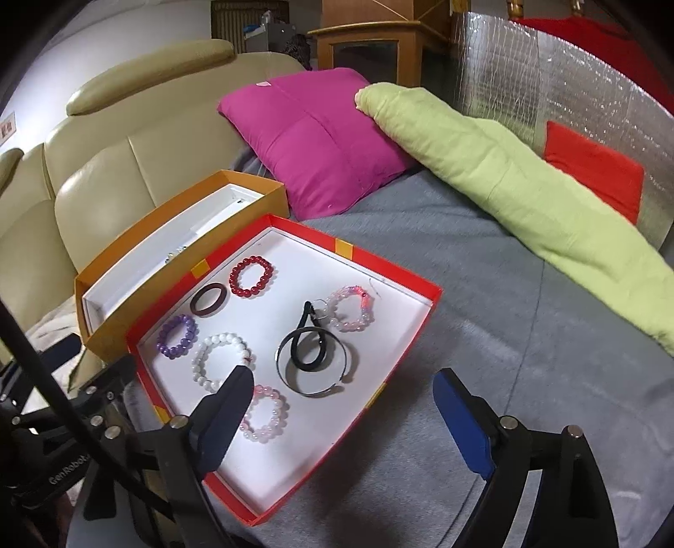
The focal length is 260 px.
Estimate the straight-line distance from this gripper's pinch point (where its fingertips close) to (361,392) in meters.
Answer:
0.088

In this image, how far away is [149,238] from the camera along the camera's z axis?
1.067ft

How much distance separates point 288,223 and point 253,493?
1.016ft

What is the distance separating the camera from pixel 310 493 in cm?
15.4

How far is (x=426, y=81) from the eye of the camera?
2.006 feet

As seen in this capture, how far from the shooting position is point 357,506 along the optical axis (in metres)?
0.146

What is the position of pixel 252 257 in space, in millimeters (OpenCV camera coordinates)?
(-114, -51, 317)

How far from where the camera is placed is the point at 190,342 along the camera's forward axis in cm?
24.8

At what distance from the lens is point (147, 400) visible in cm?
21.7

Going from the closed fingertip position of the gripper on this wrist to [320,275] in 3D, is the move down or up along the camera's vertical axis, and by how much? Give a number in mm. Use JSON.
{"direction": "up", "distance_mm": 60}

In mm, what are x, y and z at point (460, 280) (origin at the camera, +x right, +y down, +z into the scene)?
(145, -19, 292)

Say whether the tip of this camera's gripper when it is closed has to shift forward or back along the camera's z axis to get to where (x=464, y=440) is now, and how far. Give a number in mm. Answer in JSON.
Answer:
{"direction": "back", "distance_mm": 56}

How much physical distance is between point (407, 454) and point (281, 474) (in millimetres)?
100

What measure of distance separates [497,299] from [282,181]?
14.01 inches

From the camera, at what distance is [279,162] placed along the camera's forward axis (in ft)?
1.227

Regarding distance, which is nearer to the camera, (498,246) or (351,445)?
(351,445)

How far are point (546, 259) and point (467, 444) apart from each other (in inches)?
15.58

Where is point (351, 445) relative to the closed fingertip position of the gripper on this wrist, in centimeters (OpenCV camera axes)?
(0.7, 8.0, 4.9)

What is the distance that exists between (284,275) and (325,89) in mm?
400

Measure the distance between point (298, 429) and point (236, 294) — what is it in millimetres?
171

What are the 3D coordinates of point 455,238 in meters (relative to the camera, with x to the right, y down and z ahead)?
(0.165, -0.085, 0.344)

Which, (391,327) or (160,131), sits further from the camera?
(160,131)

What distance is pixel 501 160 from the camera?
303 millimetres

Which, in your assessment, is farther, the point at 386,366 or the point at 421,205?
the point at 421,205

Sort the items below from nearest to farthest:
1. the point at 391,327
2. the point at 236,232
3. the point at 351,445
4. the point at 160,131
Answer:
the point at 351,445 → the point at 391,327 → the point at 236,232 → the point at 160,131

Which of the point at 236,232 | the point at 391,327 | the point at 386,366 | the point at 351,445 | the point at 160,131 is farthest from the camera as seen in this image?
the point at 160,131

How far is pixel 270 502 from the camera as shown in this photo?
14.7cm
